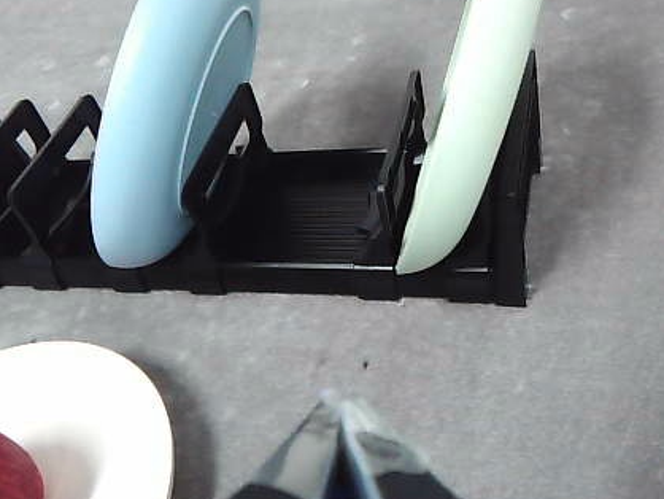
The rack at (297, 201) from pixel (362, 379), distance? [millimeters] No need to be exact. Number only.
150
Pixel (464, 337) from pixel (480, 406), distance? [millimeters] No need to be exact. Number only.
42
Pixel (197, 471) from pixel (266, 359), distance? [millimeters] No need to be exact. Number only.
70
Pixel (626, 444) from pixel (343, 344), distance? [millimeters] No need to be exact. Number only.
148
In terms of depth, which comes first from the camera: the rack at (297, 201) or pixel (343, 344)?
pixel (343, 344)
